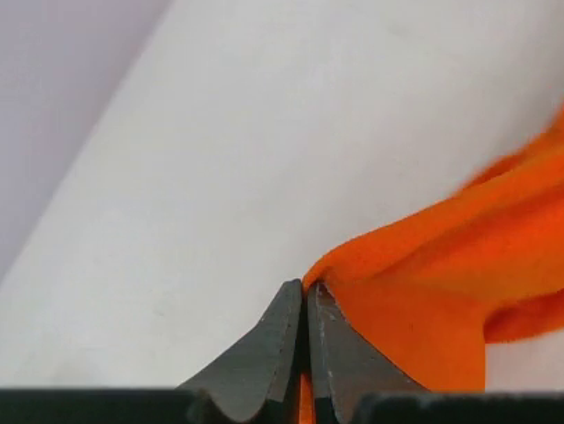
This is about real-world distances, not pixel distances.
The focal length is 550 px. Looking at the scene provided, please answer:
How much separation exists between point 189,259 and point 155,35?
260mm

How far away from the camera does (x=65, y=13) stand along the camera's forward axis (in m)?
0.542

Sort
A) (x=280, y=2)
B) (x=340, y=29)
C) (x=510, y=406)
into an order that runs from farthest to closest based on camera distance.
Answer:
(x=280, y=2), (x=340, y=29), (x=510, y=406)

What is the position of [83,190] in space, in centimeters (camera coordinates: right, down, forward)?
(-22.2, -2.4, 62.1)

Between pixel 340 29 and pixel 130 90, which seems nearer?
pixel 340 29

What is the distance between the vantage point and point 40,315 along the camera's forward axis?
0.620m

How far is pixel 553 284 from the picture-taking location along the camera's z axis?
30.1 centimetres

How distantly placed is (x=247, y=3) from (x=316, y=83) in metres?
0.131

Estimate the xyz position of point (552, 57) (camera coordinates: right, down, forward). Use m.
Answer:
(0.185, -0.106, 0.365)

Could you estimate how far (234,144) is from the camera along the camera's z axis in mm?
509

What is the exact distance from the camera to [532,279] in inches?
11.62

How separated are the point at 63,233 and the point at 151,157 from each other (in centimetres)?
15.1

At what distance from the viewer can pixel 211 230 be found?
0.503 meters

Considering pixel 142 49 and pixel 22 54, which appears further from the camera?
pixel 142 49

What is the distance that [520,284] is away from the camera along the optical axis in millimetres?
295

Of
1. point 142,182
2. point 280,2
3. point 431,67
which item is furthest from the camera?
point 142,182

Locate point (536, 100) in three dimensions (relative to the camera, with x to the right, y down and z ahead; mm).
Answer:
(175, -76, 365)

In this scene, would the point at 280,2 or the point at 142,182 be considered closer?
the point at 280,2

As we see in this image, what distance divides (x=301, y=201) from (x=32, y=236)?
1.231ft

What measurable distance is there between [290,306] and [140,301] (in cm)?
44.5

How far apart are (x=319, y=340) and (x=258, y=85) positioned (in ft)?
1.418

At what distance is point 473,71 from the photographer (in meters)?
0.394

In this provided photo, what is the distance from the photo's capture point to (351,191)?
0.431m
